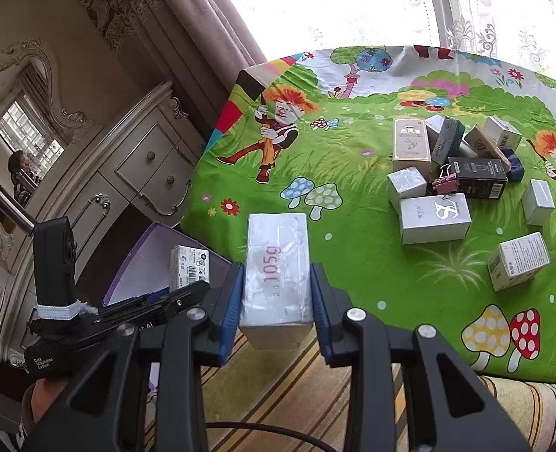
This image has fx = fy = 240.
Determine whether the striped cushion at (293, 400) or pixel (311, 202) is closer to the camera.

The striped cushion at (293, 400).

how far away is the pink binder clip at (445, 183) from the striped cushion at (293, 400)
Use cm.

26.8 centimetres.

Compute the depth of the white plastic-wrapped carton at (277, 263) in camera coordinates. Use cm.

11.7 centimetres.

